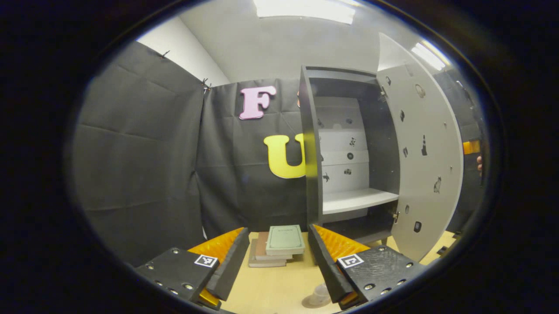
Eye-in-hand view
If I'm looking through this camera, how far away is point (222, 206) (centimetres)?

90

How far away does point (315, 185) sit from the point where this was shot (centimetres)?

49

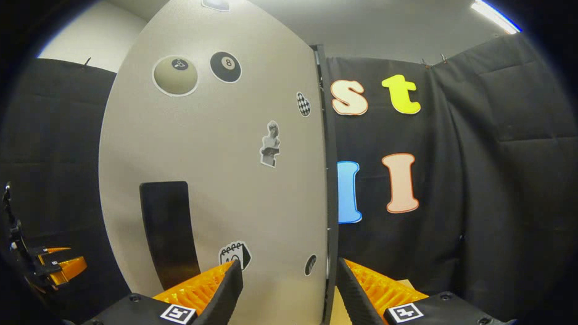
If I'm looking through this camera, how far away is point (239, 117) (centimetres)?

20

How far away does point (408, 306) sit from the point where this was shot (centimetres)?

6

